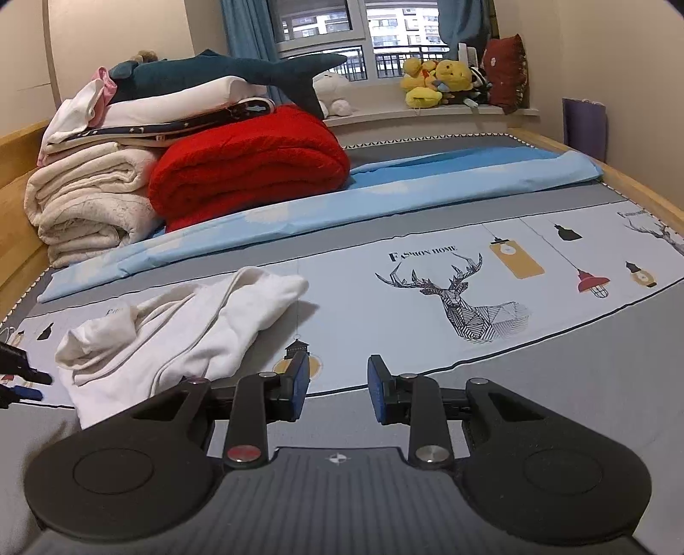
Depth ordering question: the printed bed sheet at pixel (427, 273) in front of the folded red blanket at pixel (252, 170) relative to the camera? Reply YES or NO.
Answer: YES.
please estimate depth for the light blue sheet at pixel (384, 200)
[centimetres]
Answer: ~75.2cm.
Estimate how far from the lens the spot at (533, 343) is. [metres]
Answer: ~0.357m.
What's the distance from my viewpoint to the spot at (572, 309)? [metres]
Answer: ~0.385m.
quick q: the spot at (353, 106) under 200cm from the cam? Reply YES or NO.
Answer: YES.
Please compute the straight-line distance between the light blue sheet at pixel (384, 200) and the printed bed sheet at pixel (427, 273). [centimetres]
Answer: ~29.9cm.
